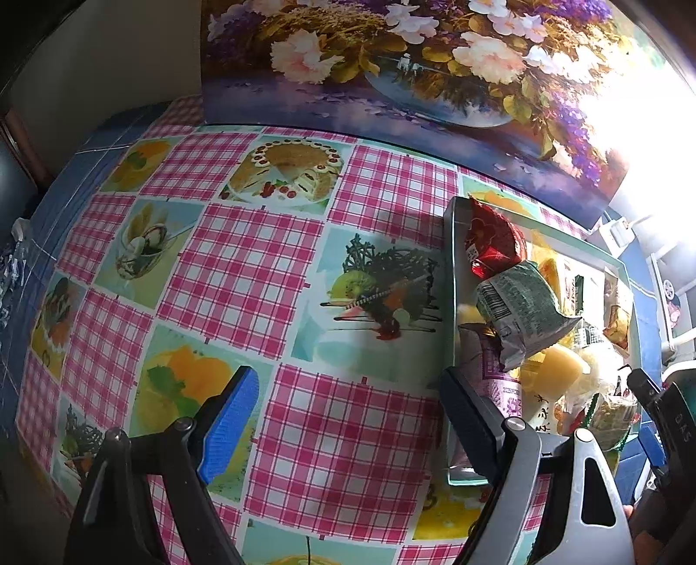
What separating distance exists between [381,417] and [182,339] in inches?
6.50

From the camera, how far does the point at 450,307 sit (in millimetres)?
185

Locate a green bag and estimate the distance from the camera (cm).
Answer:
(522, 304), 14.9 cm

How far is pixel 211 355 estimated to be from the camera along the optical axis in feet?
0.59

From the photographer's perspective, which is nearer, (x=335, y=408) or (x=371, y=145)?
(x=335, y=408)

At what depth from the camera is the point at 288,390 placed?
0.578ft

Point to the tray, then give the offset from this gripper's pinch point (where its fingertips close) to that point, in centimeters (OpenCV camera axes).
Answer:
(450, 278), offset (7.9, -5.0, 6.4)

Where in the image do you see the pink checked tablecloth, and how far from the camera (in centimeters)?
[243, 270], 20.8 centimeters

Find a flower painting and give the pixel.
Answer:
(391, 64)

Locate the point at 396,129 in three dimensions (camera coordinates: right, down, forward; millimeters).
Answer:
(57, -194, 259)

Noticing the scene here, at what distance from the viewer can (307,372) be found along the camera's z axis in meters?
0.18

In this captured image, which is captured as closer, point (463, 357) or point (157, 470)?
point (157, 470)

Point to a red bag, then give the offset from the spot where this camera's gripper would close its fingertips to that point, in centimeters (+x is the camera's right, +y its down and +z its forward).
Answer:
(491, 239), offset (11.8, -8.3, 6.0)

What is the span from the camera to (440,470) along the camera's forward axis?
159mm

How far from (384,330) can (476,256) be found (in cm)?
9.7

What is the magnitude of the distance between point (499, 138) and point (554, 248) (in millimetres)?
140

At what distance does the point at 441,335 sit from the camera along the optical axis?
0.649 feet

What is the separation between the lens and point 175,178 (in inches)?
9.68

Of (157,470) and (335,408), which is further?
(335,408)

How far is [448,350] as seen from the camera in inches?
6.86

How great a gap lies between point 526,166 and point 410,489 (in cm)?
35.5

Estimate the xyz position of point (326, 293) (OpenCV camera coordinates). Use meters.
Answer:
(-0.015, -0.004, 0.205)
